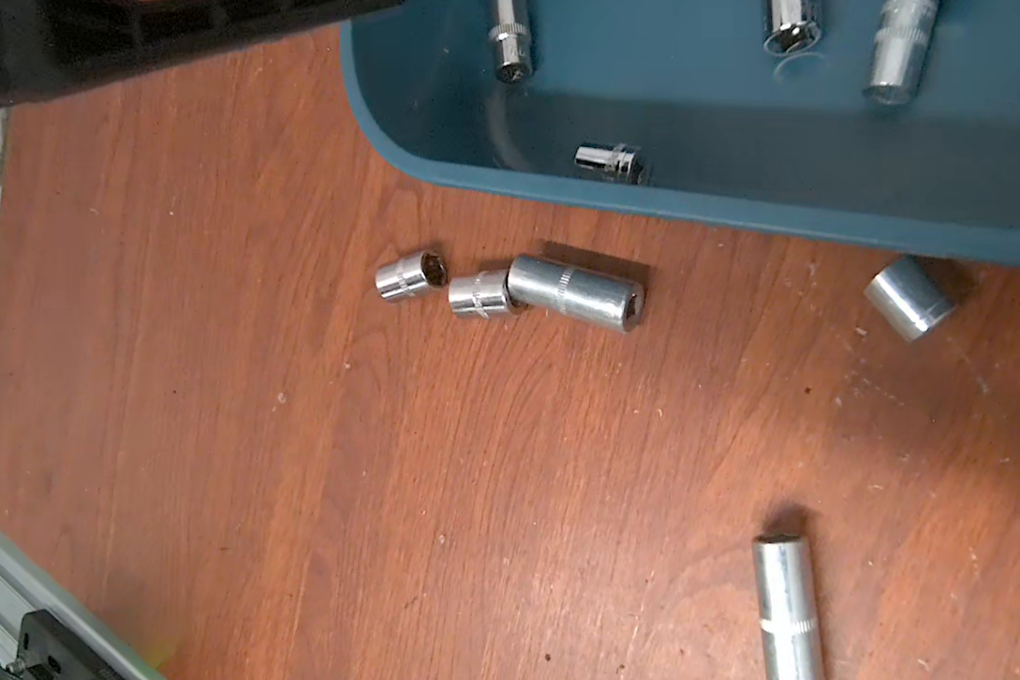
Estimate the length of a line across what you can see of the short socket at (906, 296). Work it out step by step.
Physical size: about 2.0 cm
Edge pixels: (882, 268), (933, 327)
Size in pixels = sqrt((933 - 882)^2 + (327 - 268)^2) = 78 px
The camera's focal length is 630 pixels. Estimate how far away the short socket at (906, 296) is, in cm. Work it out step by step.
Depth = focal length * physical size / size in pixels = 630 * 2.0 / 78 = 16.2 cm
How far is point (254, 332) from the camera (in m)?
0.311
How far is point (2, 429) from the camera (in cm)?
42.9
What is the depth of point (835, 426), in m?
0.192
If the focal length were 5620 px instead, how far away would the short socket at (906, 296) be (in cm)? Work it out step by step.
Depth = focal length * physical size / size in pixels = 5620 * 2.0 / 78 = 144.1 cm
